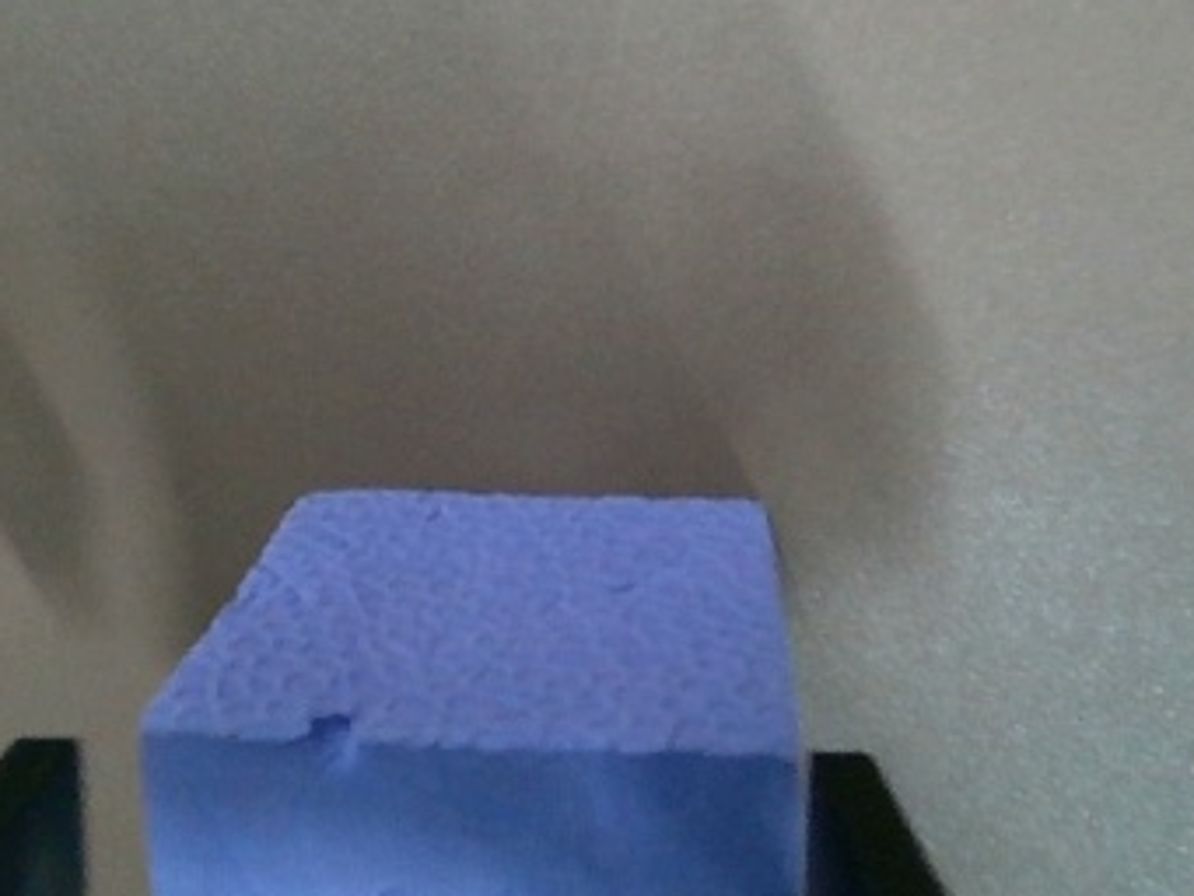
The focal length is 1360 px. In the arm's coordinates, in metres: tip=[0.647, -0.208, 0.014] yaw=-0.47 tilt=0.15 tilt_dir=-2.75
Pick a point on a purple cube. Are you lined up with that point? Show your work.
Purple cube: at (481, 869)
Going straight down, the gripper lands at: (444, 832)
Error right in the image ~ 0.010 m
Error up in the image ~ 0.022 m (as if seen from straight overhead; perspective puts the point's pixel below the landing spot)
Image right, in the arm's axes = (cos(yaw), sin(yaw)) = (cos(-0.47), sin(-0.47)) = (0.892, -0.453)
Image up, in the arm's axes = (-sin(yaw), cos(yaw)) = (0.453, 0.892)
Move = error right * image right + error up * image up = 0.010 * (0.892, -0.453) + 0.022 * (0.453, 0.892) = (0.019, 0.015) m
Target = tip + move = (0.647, -0.208) + (0.019, 0.015) = (0.666, -0.193) m
Length of the move = sqrt(0.019**2 + 0.015**2) = 0.024 m
Lined up (within 0.02 m)? 0.024 >= 0.02, so no
